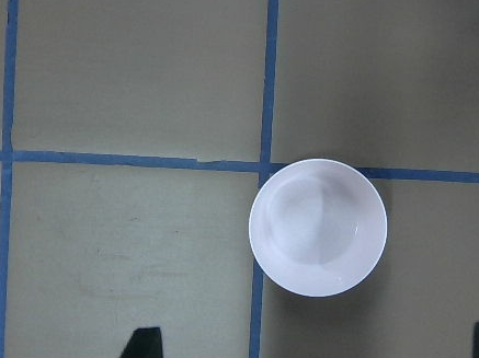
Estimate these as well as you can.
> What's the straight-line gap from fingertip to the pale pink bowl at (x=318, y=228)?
12.7 inches
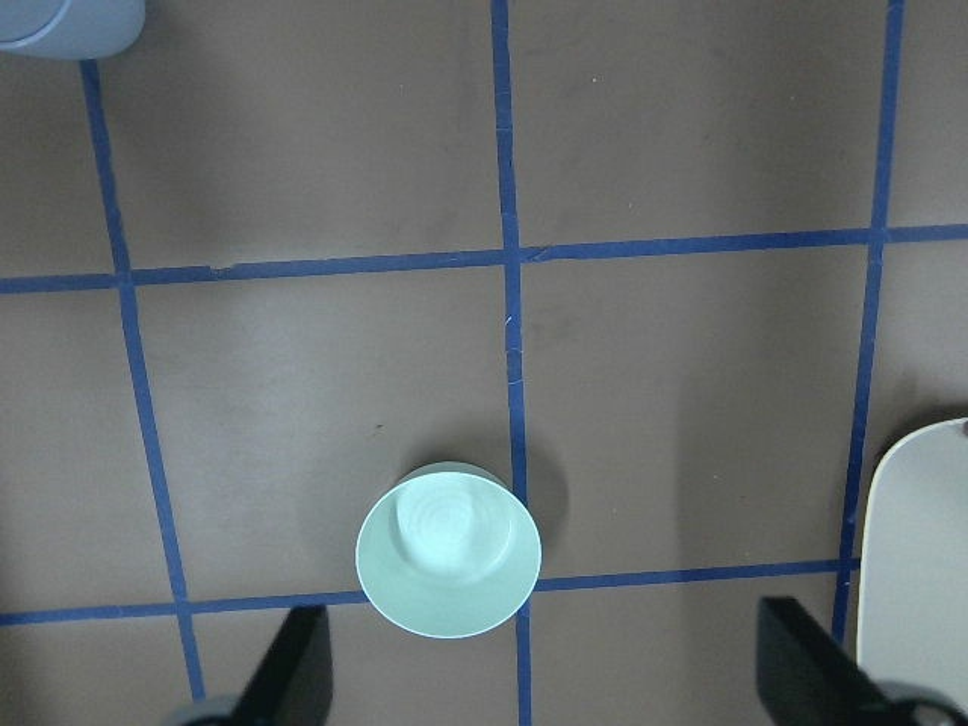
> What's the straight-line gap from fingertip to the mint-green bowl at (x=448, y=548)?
13.7 inches
